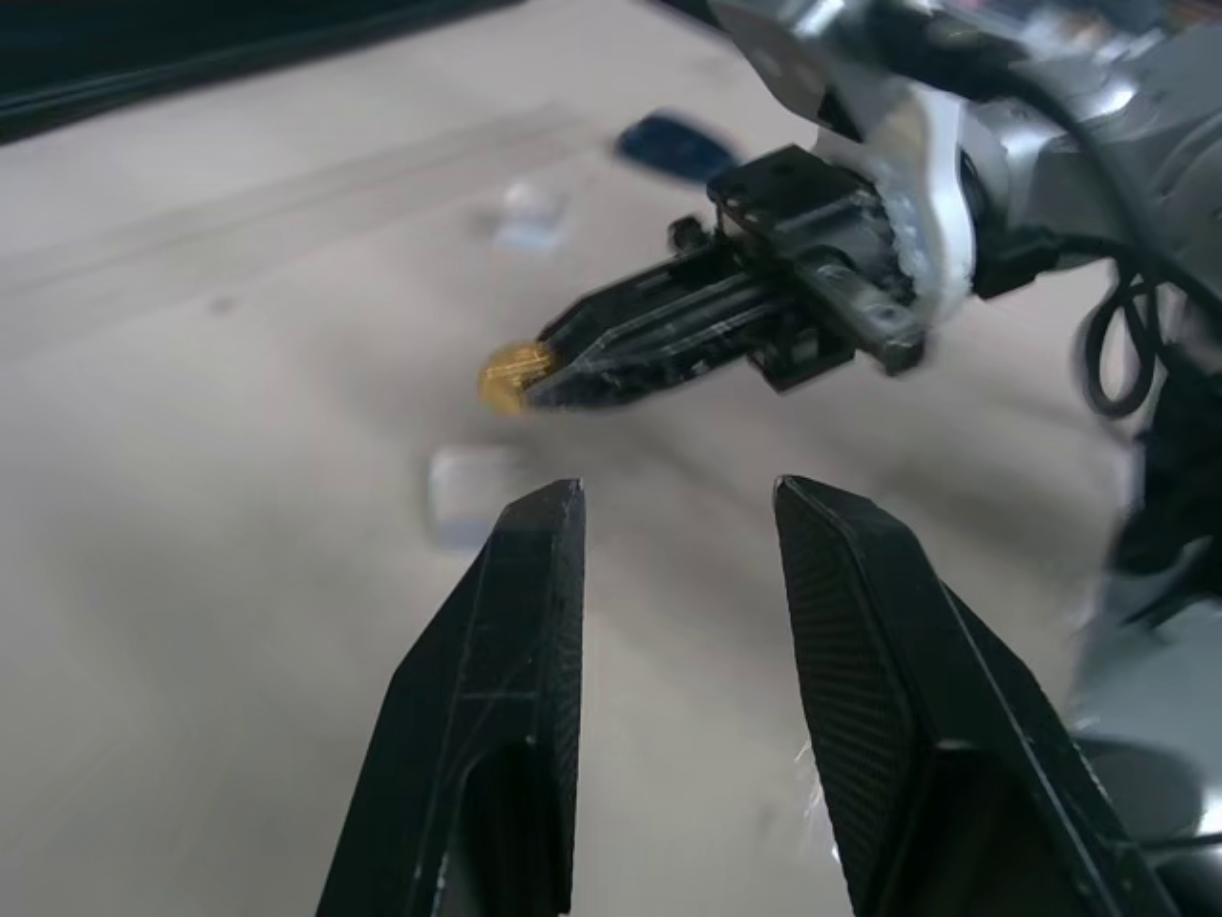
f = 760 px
With the gripper opened to 1 inch, will the small gold coin fit between the fingers? Reply YES or NO. -> YES
How long is it, the small gold coin? Reply in plain English. -> Estimated 0.9 inches.
